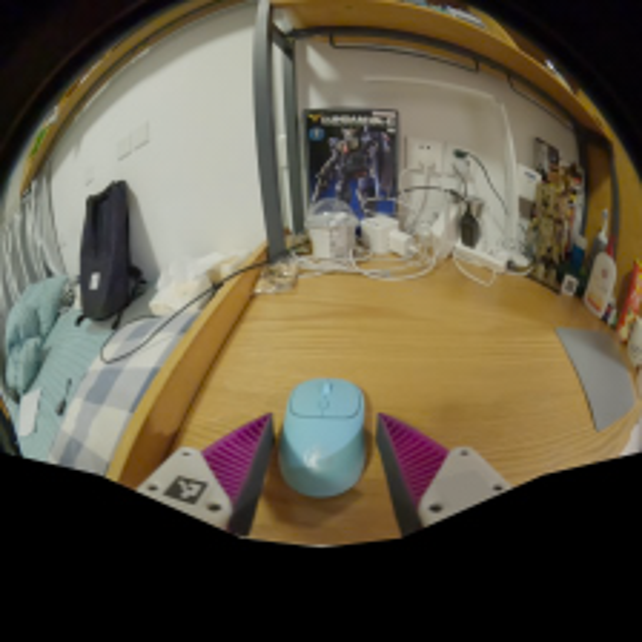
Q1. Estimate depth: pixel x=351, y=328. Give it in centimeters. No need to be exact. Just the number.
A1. 31

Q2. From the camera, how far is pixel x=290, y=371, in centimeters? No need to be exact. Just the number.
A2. 26

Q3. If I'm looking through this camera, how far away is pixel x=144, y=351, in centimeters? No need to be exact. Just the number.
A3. 32

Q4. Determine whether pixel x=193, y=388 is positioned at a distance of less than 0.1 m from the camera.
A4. nope

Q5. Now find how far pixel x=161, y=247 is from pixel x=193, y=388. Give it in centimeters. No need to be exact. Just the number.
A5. 71

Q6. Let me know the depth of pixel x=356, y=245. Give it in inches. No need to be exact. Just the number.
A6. 19

